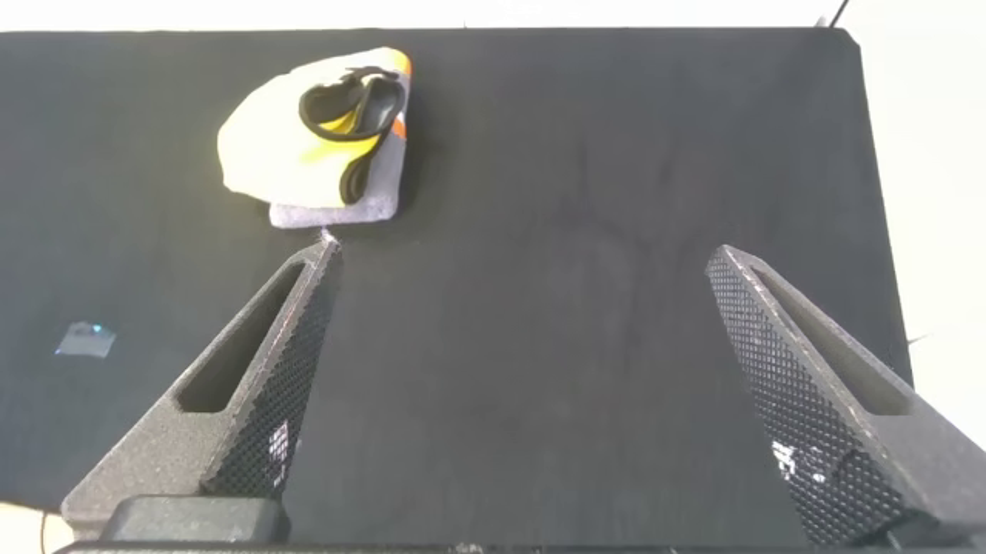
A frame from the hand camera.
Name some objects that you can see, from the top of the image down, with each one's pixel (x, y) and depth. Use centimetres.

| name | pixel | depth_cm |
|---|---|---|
| folded yellow white cloth | [322, 142] | 44.7 |
| small clear plastic piece | [80, 337] | 52.0 |

